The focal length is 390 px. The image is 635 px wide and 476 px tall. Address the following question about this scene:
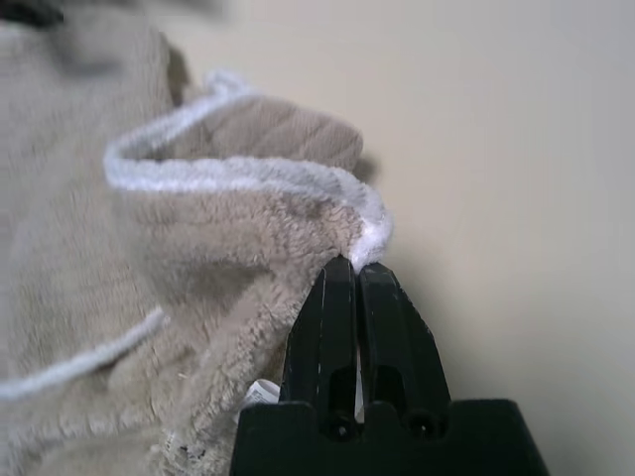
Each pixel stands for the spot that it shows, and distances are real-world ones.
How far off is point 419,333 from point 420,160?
137mm

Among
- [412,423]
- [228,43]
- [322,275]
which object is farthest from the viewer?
[228,43]

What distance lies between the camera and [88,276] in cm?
18.1

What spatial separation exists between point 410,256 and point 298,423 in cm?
14.3

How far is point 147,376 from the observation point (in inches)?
6.24

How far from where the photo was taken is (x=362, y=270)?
0.123m

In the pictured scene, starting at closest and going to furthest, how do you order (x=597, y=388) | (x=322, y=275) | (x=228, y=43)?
(x=322, y=275), (x=597, y=388), (x=228, y=43)

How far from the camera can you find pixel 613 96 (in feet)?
0.684

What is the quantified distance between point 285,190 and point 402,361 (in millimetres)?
76

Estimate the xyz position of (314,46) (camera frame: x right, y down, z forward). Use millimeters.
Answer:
(1, -117, 237)

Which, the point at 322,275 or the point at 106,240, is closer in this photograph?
the point at 322,275

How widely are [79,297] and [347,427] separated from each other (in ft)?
0.515

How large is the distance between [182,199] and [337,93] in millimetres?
121

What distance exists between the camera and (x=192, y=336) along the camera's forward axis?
15.0 centimetres

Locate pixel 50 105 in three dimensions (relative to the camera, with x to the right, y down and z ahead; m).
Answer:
(-0.148, -0.075, 0.219)

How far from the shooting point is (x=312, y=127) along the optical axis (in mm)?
174

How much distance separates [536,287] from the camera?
7.24 inches

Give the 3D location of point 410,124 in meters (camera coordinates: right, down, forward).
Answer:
(0.054, -0.063, 0.215)

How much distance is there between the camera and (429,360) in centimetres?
8.4

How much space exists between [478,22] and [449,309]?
0.172 m

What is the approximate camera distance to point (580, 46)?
22.0cm

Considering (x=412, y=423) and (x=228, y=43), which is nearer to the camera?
(x=412, y=423)

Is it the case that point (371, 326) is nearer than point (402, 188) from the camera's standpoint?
Yes
